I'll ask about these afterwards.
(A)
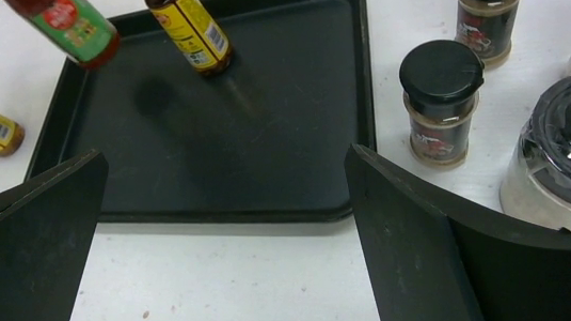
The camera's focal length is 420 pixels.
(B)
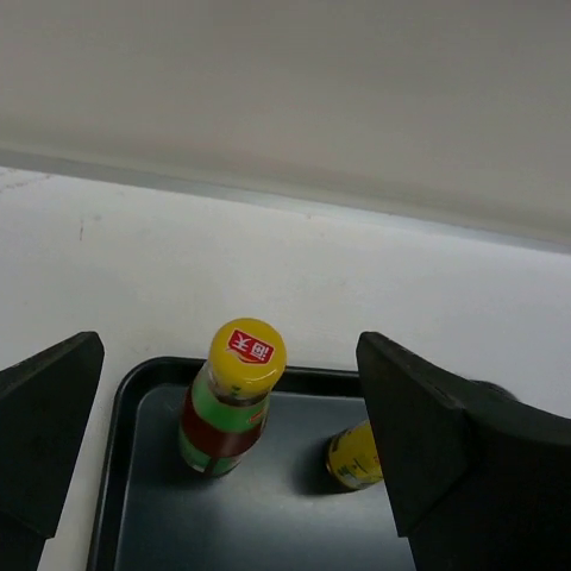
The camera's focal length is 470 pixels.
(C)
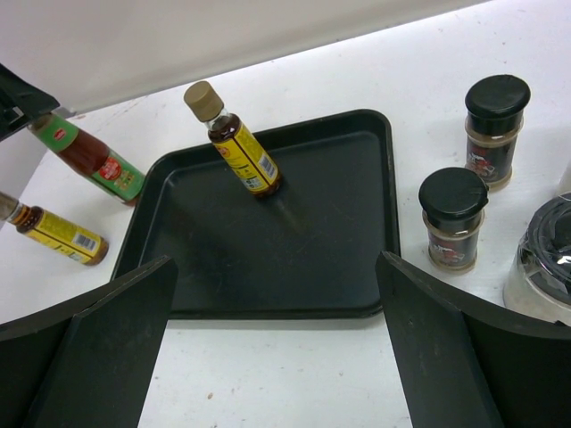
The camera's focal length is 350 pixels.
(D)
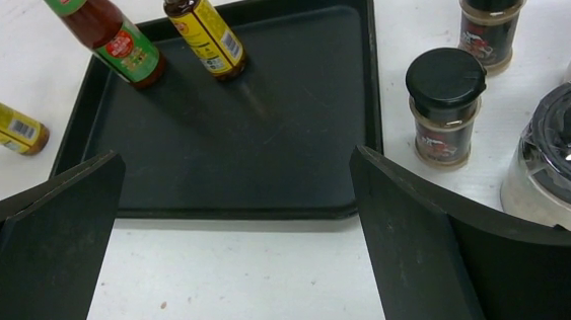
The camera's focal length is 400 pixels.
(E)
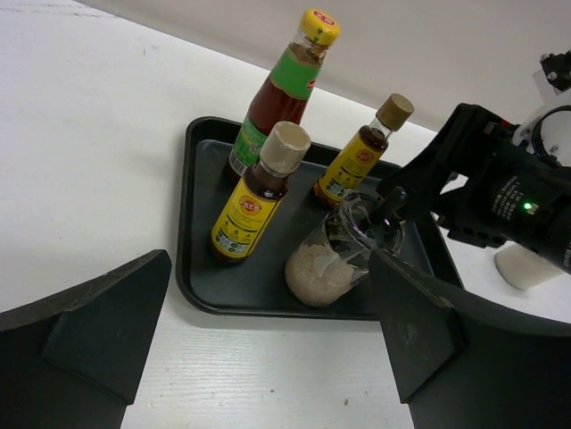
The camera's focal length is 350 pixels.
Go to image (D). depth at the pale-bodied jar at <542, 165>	7.3in.
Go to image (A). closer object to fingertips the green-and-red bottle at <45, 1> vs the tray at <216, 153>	The tray.
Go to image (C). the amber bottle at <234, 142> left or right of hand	Left.
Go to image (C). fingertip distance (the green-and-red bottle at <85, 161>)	15.2in.
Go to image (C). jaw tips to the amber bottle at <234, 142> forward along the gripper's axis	8.0in.
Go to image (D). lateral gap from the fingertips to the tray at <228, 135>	0.5in to the left.
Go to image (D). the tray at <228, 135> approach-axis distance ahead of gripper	5.8in.
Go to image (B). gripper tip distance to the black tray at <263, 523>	9.6in.
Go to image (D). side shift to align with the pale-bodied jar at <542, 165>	5.7in to the right.
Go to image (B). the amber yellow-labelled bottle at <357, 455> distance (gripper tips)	7.9in.
